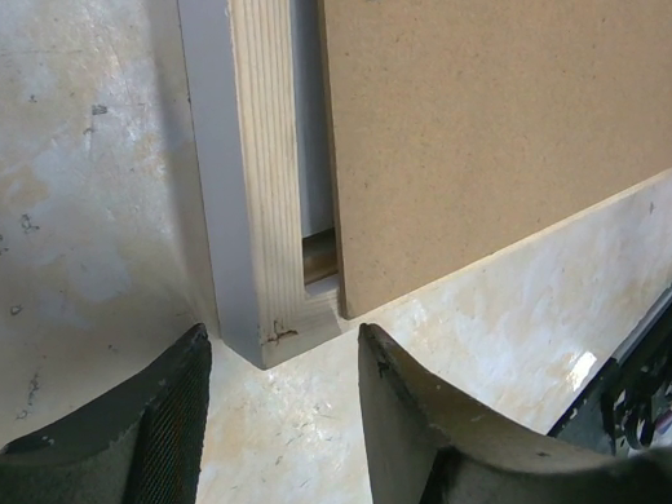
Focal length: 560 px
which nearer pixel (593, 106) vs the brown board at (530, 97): The brown board at (530, 97).
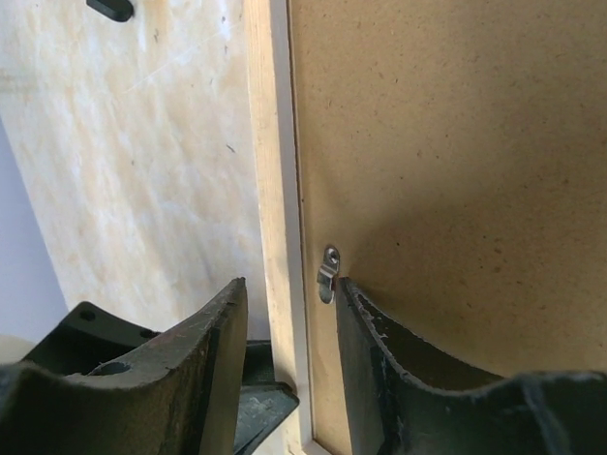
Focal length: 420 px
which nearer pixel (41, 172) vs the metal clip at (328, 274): The metal clip at (328, 274).
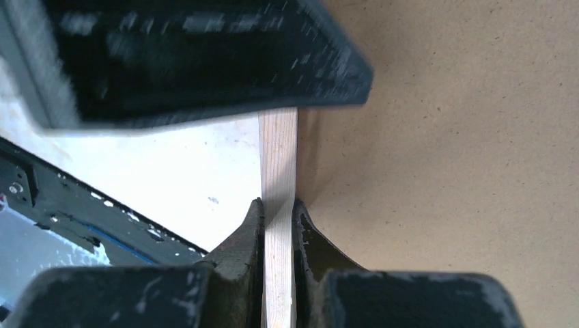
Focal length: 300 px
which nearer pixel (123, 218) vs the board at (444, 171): The board at (444, 171).
